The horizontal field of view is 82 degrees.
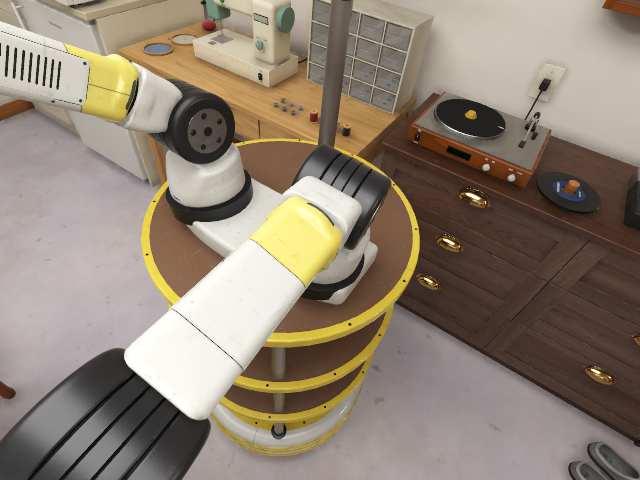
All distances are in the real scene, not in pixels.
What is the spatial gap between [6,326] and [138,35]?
1.350 m

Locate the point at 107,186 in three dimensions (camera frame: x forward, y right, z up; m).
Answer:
(2.073, -1.206, 0.304)

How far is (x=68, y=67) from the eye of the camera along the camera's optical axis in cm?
44.8

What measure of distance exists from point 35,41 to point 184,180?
0.283 metres

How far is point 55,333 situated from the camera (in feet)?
4.879

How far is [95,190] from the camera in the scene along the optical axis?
2044mm

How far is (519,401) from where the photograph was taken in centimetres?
146.7

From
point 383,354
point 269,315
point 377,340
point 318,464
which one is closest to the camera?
point 269,315

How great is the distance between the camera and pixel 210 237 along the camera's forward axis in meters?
0.672

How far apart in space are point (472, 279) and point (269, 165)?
0.876m

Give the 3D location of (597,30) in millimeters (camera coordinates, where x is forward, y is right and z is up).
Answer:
(1081, 821, 620)

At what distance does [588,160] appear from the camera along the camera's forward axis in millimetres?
1209

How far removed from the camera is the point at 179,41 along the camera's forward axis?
1636 mm

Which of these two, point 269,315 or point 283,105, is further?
point 283,105

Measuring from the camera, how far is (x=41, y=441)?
20.5cm

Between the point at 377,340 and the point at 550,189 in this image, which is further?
the point at 550,189

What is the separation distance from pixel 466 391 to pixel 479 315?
0.322m

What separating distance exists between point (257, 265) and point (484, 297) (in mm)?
1216

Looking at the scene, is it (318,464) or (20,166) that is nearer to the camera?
(318,464)

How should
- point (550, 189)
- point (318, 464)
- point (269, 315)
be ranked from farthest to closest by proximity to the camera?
point (318, 464), point (550, 189), point (269, 315)

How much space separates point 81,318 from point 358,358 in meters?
1.307

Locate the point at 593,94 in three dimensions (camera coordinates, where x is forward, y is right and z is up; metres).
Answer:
(1.177, 0.881, 0.469)

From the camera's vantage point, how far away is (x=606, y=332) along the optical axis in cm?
115.6
